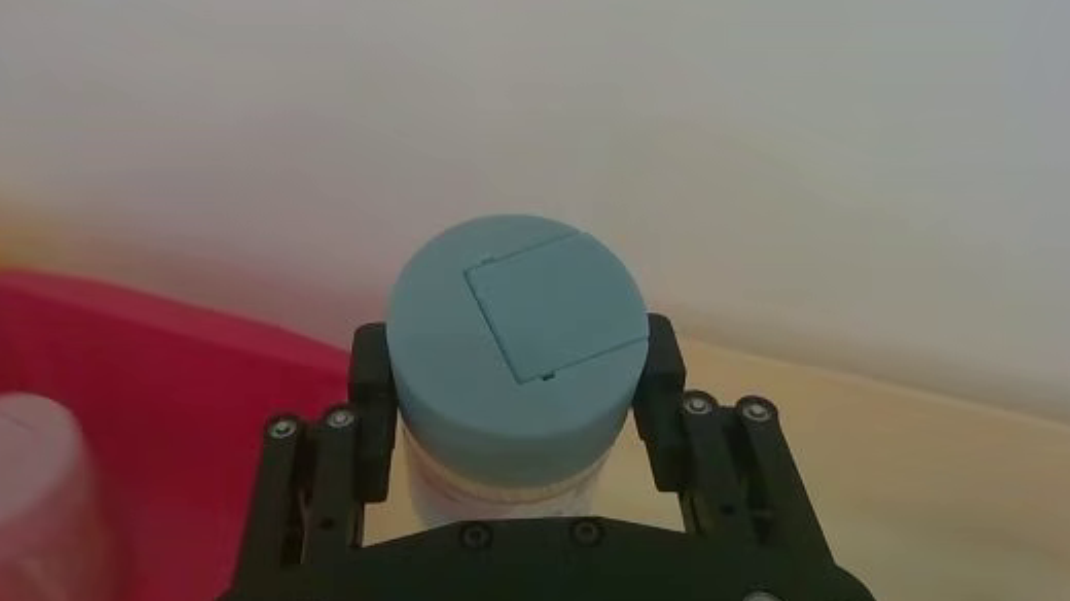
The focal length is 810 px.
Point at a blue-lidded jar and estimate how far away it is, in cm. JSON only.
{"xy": [515, 324], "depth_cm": 15.4}
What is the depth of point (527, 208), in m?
0.319
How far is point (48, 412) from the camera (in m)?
0.260
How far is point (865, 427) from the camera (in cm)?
29.9
